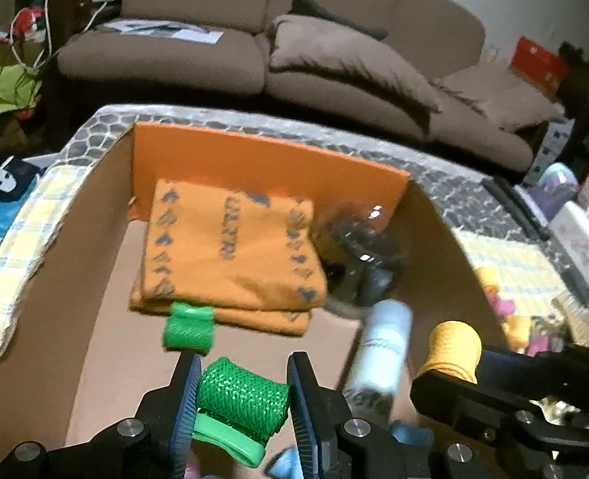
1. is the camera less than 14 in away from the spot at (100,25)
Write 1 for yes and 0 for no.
0
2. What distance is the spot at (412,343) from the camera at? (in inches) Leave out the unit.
10.0
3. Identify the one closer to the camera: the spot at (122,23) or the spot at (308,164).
spot at (308,164)
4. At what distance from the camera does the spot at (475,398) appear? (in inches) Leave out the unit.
4.1
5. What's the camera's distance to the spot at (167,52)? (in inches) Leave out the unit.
31.5
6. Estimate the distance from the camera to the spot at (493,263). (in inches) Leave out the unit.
16.6
